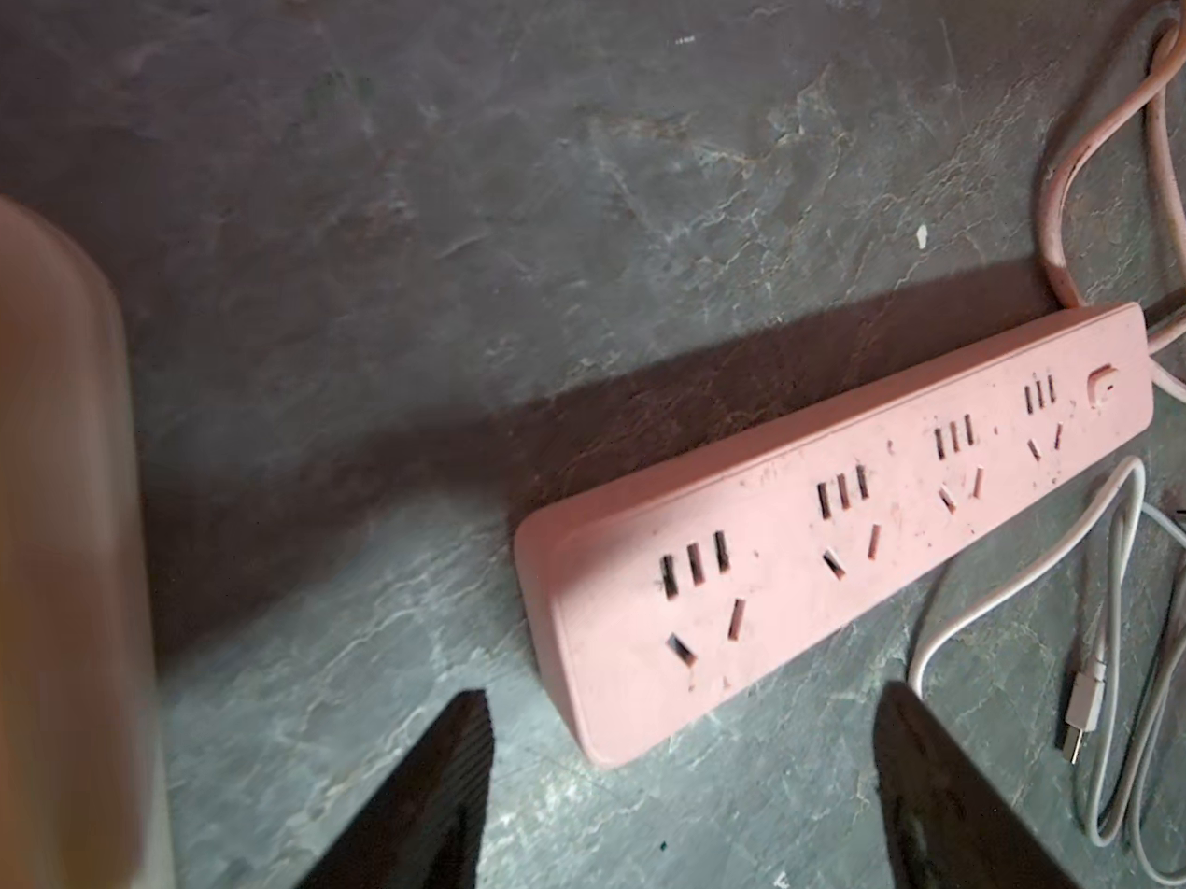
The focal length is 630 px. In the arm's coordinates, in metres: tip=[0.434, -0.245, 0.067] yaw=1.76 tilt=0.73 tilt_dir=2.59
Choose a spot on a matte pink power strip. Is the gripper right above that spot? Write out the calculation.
Matte pink power strip: at (691, 572)
Going straight down, the gripper lands at: (609, 656)
Offset right in the picture ≈ 0.018 m
Offset up in the picture ≈ 0.012 m
Picture right, in the arm's axes = (cos(yaw), sin(yaw)) = (cos(1.76), sin(1.76)) = (-0.188, 0.982)
Picture up, in the arm's axes = (-sin(yaw), cos(yaw)) = (-0.982, -0.188)
Move = offset right * picture right + offset up * picture up = 0.018 * (-0.188, 0.982) + 0.012 * (-0.982, -0.188) = (-0.015, 0.015) m
Goal = tip + move = (0.434, -0.245) + (-0.015, 0.015) = (0.419, -0.230) m
Distance to move = sqrt((-0.015)^2 + 0.015^2) = 0.021 m
Lined up (within 0.02 m)? 0.021 >= 0.02, so no
